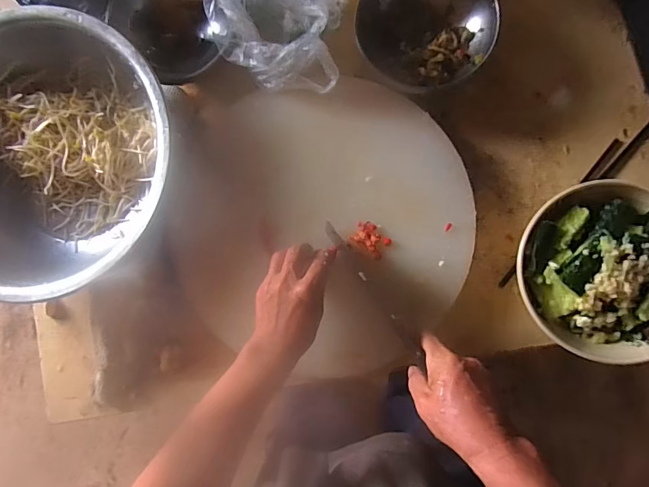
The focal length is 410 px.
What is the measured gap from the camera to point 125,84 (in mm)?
574

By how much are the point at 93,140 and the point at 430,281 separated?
0.49 m

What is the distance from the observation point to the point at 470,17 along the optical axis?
55.5 centimetres

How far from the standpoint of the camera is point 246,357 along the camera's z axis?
1.451ft

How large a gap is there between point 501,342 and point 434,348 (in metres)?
0.17

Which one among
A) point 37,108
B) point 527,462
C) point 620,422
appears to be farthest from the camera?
point 620,422

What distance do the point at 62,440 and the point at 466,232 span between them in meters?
1.57

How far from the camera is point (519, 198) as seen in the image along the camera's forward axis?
0.58 metres

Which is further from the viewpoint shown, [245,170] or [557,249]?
[245,170]

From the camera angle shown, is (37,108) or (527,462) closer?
(527,462)

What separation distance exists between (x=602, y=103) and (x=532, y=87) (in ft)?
0.32

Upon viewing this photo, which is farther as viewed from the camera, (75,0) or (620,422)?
(620,422)

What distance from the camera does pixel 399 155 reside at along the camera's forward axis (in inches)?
21.58

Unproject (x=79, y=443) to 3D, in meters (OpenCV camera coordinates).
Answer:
(-0.872, 0.712, 1.409)

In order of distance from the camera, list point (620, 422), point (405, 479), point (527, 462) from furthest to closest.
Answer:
1. point (620, 422)
2. point (405, 479)
3. point (527, 462)

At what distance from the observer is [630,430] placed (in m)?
1.30

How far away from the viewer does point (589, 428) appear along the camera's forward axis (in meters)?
1.30

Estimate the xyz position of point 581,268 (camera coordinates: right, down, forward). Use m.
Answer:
(0.279, 0.027, 0.474)

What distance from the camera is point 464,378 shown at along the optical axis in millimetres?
406

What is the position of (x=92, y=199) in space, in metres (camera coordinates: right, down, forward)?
(-0.345, -0.066, 0.591)

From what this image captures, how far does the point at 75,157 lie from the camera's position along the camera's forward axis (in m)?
0.56

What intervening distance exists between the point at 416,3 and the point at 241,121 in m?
0.28

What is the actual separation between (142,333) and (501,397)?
1.12 meters
